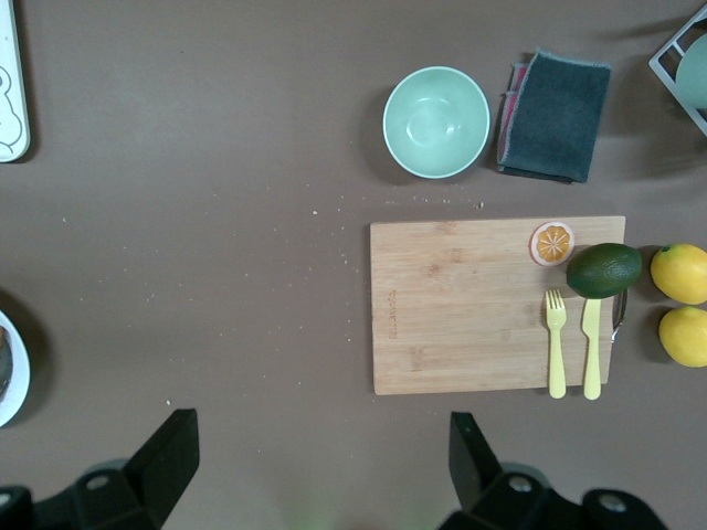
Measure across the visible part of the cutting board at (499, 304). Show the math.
Real size ≈ 23.6 cm
Edges: (496, 220), (502, 389)
Size in the image = sqrt((502 - 496)^2 + (389 - 220)^2) = 169 px
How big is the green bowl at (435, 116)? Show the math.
Real size ≈ 12.2 cm
Edges: (436, 66), (436, 178)
Size in the image = 178 - 66 = 112 px
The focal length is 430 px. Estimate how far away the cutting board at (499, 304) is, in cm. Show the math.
Depth = focal length * real size / size in the image = 430 * 23.6 / 169 = 60.0 cm
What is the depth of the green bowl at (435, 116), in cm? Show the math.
Depth = focal length * real size / size in the image = 430 * 12.2 / 112 = 46.8 cm
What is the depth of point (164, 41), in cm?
50.0
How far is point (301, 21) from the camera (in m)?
0.499
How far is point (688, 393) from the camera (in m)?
0.615
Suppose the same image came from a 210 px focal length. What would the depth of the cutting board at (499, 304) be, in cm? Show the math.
Depth = focal length * real size / size in the image = 210 * 23.6 / 169 = 29.3 cm
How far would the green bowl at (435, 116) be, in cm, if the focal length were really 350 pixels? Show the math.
Depth = focal length * real size / size in the image = 350 * 12.2 / 112 = 38.1 cm
